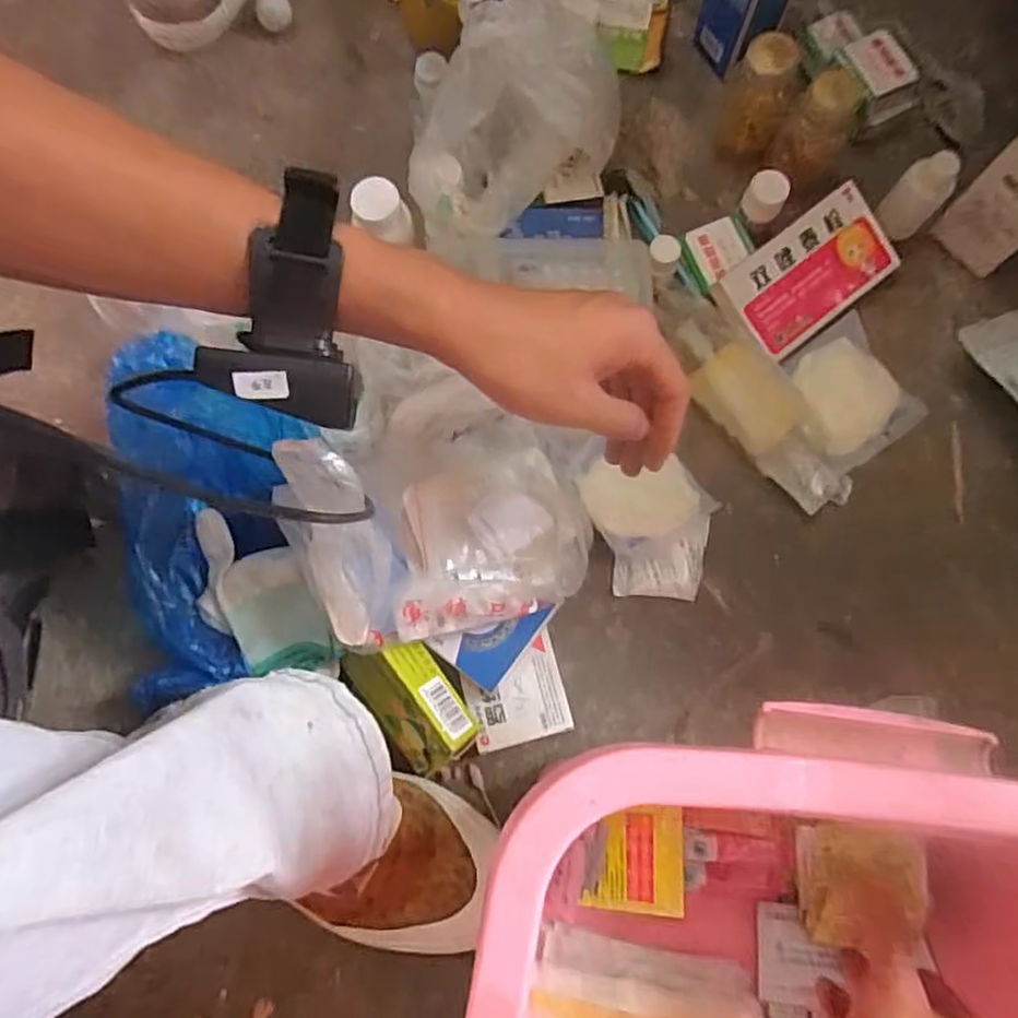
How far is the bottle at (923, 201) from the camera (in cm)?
55.0
